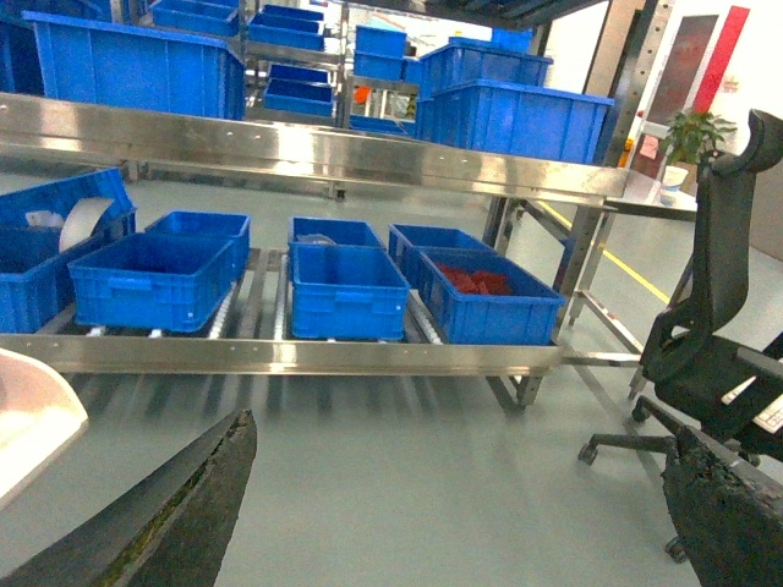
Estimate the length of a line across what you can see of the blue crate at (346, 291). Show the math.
Physical size ≈ 31.7 cm
Edges: (294, 291), (408, 293)
Apparent size = √((408 − 294)² + (293 − 291)²) = 114 px
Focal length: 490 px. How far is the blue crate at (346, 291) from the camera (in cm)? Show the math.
Depth = focal length × physical size ÷ apparent size = 490 × 31.7 ÷ 114 = 136.3 cm
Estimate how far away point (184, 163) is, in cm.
100.5
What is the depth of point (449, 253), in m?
1.884
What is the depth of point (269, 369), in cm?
135.6
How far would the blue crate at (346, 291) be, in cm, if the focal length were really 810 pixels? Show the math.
Depth = focal length × physical size ÷ apparent size = 810 × 31.7 ÷ 114 = 225.2 cm
